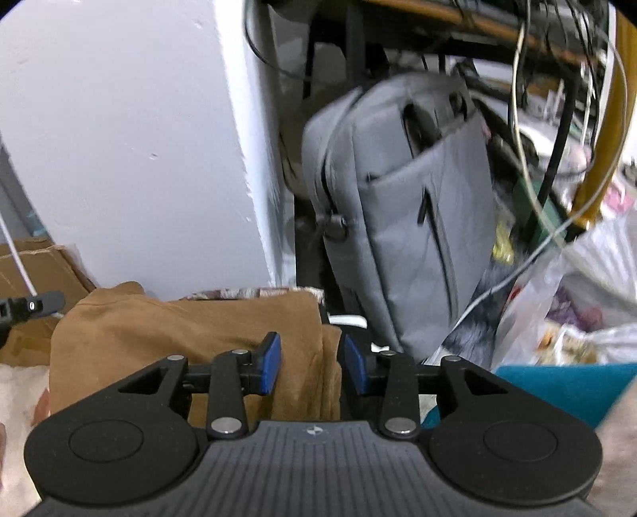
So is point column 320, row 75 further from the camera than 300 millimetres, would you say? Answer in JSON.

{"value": true}

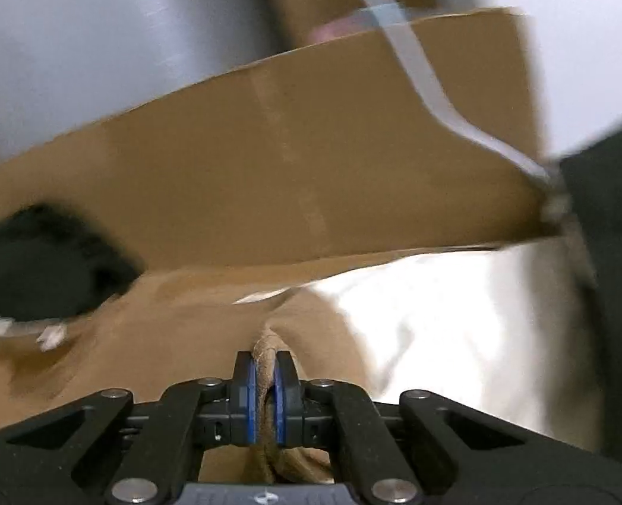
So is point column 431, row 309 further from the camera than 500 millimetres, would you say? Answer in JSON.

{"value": false}

